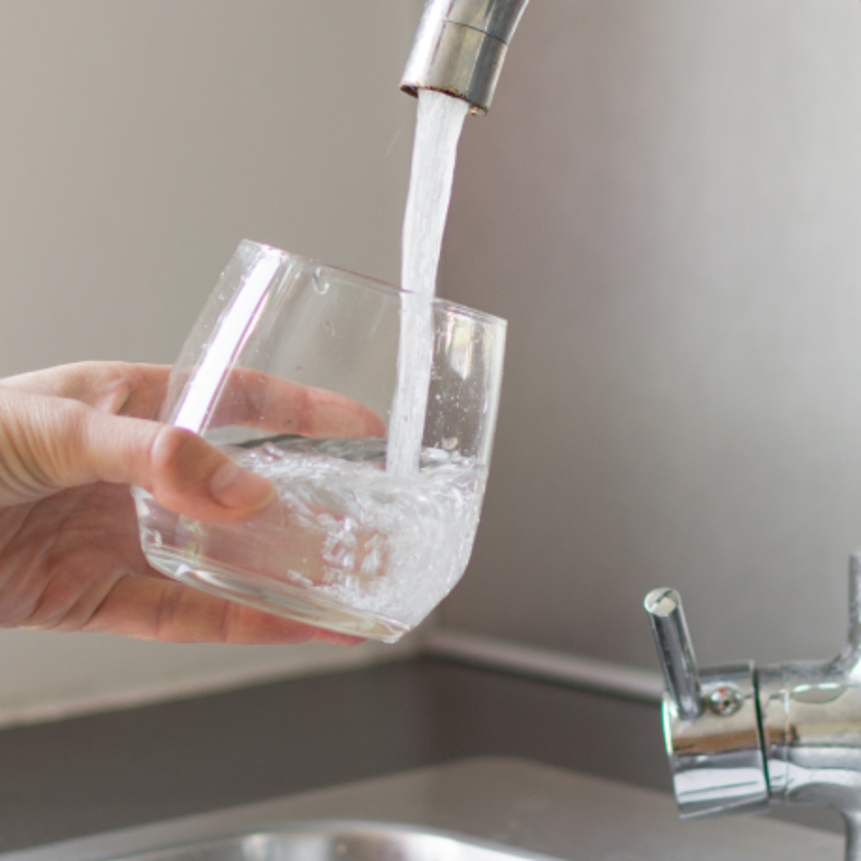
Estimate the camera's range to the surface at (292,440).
63.5 cm
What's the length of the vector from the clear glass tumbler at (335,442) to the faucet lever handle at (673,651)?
13.6 cm
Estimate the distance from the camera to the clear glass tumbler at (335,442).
63.4 cm
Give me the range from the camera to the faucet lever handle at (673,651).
70.1 cm
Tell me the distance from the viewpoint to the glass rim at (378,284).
64.4 cm
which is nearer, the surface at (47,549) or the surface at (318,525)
the surface at (318,525)
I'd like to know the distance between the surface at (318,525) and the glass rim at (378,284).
7.2 cm
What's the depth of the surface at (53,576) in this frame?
83.4 cm
